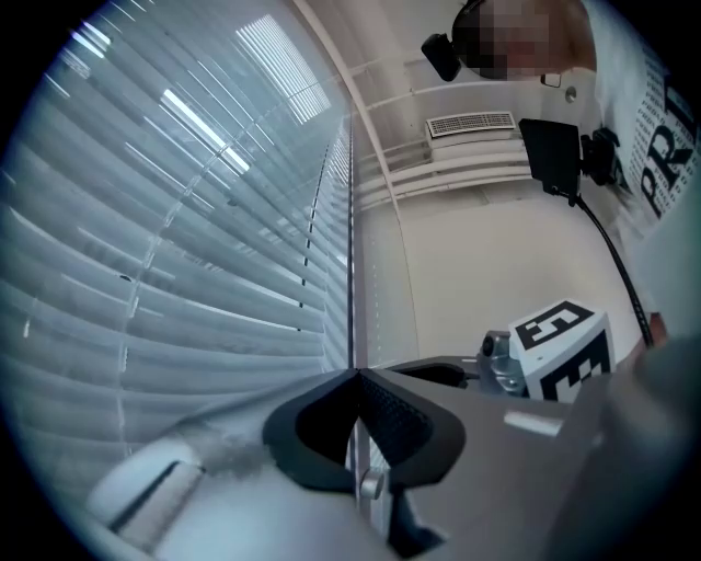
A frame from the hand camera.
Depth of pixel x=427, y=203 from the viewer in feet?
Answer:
Approx. 6.4 feet
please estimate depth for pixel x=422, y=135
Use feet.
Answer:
Approx. 5.3 feet
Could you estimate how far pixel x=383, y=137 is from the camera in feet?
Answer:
Approx. 5.7 feet
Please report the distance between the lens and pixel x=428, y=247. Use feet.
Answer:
Approx. 5.6 feet
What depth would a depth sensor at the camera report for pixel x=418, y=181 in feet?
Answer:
Approx. 5.1 feet
